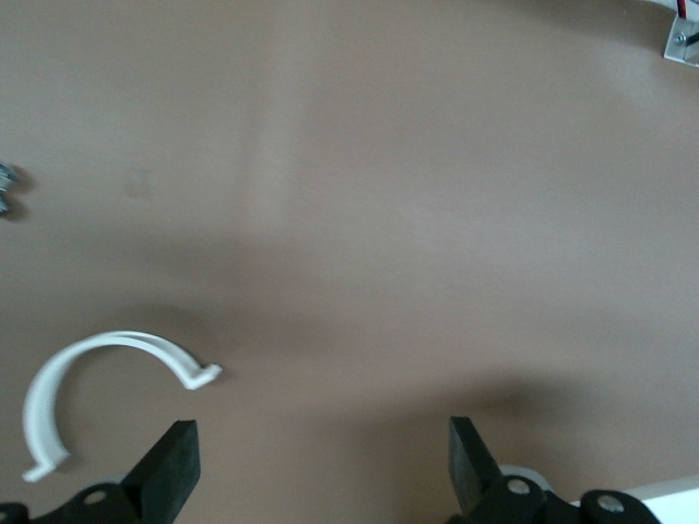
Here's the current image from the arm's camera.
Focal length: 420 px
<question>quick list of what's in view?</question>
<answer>curved white piece, two black gripper fingers, metal bracket at top right, bluish-grey item at left edge, white edge at bottom right</answer>
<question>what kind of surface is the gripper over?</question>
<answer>It's over a plain, smooth, brownish-beige surface with soft shadows on it.</answer>
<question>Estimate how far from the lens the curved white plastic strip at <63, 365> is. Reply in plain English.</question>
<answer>15.8 in from the camera.</answer>
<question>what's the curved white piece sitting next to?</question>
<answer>It's next to the left black gripper finger, just above it in view.</answer>
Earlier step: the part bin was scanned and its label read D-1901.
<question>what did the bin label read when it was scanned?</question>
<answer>D-1901</answer>
